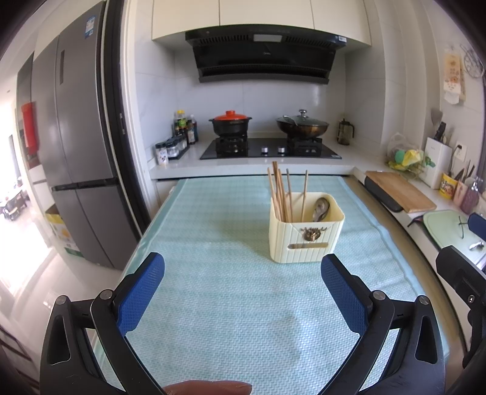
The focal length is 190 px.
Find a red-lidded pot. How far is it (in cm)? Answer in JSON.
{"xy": [231, 124], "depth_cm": 95.9}
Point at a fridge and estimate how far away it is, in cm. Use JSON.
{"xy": [93, 185], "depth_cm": 83.4}
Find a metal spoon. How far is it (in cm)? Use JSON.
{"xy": [321, 210], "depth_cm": 46.1}
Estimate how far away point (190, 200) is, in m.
0.70
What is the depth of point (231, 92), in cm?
115.9
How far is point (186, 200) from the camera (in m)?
0.70
